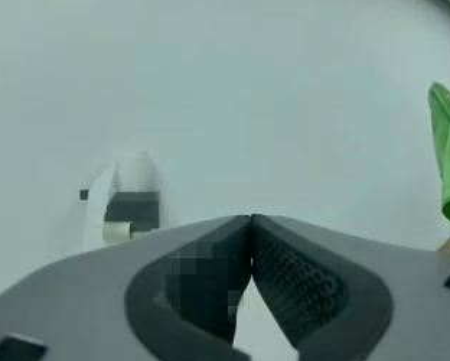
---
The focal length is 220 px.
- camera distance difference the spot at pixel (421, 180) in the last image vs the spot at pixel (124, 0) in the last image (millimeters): 201
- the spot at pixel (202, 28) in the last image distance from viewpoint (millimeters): 641
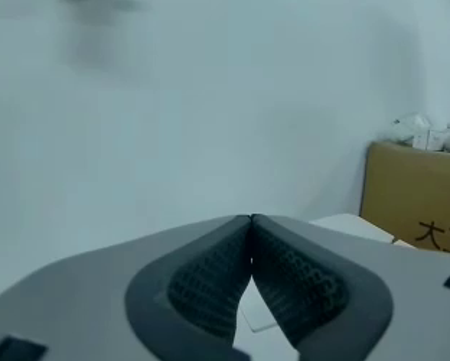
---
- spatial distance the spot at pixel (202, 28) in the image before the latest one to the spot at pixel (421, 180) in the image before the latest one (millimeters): 1153
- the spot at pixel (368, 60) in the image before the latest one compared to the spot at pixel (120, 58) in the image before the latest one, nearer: spot at pixel (120, 58) in the image before the latest one
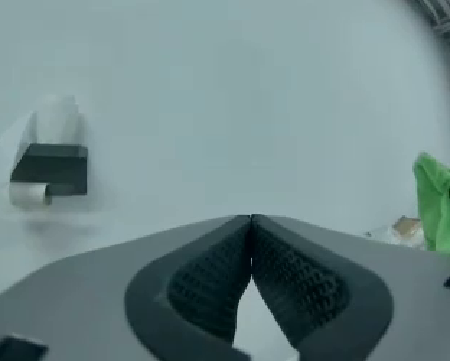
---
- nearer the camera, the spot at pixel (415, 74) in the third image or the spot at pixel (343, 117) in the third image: spot at pixel (343, 117) in the third image
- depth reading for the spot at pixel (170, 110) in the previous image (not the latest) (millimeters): 419
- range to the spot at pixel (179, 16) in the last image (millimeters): 501
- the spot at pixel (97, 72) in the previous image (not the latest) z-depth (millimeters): 350
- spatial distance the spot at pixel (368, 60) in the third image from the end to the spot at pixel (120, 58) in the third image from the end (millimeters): 1045
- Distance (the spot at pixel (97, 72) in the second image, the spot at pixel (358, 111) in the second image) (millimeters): 724
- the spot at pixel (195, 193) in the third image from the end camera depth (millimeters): 635
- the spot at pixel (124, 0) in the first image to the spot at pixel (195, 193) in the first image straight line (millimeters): 737
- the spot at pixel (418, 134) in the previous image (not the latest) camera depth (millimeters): 527
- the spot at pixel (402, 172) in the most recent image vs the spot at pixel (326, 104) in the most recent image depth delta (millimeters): 250
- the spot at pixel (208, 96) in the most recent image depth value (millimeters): 560
